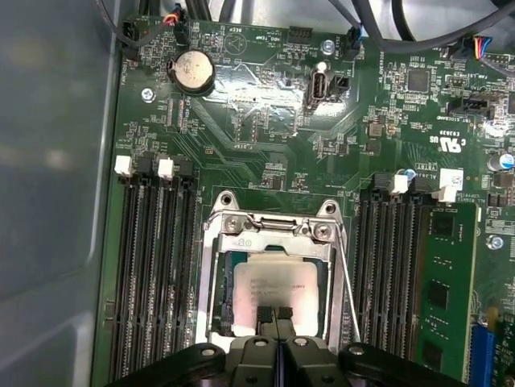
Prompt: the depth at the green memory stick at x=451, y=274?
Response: roughly 0.15 metres

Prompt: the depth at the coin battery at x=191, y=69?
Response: roughly 0.17 metres

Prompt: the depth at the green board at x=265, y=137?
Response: roughly 0.17 metres

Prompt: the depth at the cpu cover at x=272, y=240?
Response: roughly 0.16 metres

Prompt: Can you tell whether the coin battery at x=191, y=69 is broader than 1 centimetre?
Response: yep

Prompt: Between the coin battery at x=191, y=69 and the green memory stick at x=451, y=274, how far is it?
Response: roughly 0.16 metres

